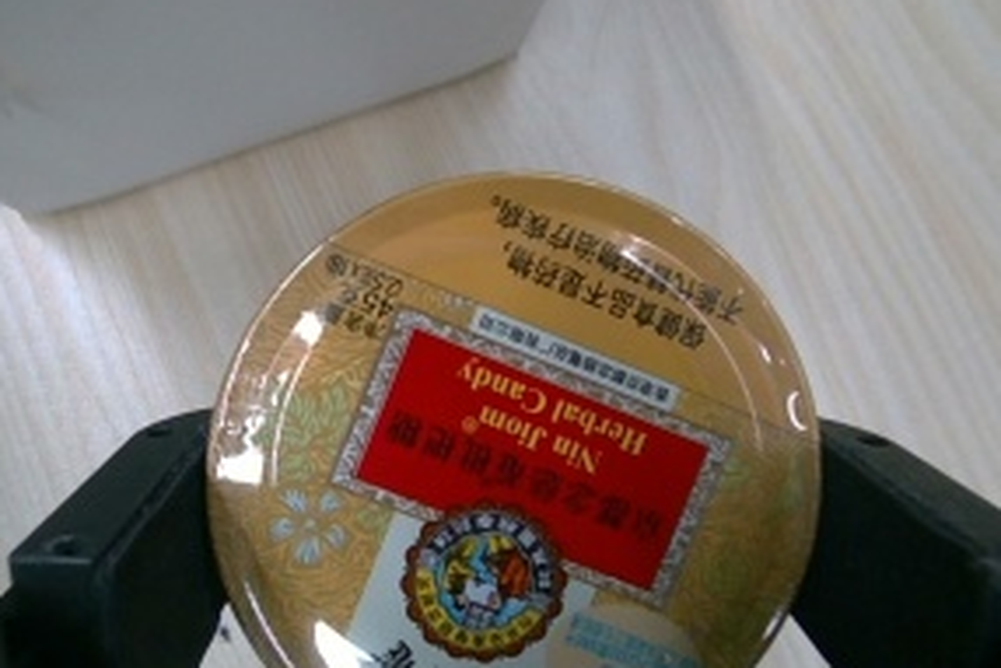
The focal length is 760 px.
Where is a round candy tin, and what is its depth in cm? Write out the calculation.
Pixel: (516, 431)
Opposite edges: (211, 479), (817, 479)
Span in the image = 817 - 211 = 606 px
True span ≈ 6.7 cm
Depth = focal length × true span / span in the image = 760 × 6.7 / 606 = 8.4 cm
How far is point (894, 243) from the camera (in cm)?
23.6
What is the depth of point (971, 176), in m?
0.241
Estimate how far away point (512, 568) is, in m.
0.082
